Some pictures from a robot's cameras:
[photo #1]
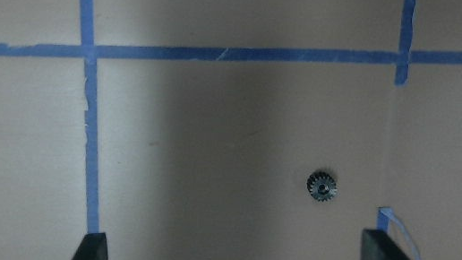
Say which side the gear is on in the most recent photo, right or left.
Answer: Right
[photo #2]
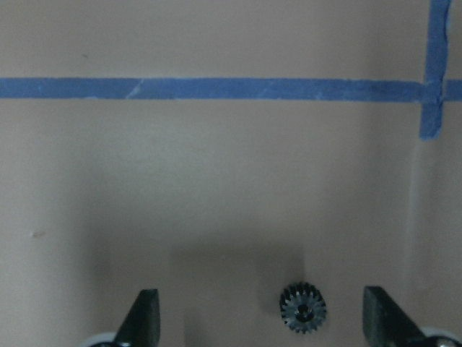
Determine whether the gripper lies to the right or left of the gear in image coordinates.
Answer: Left
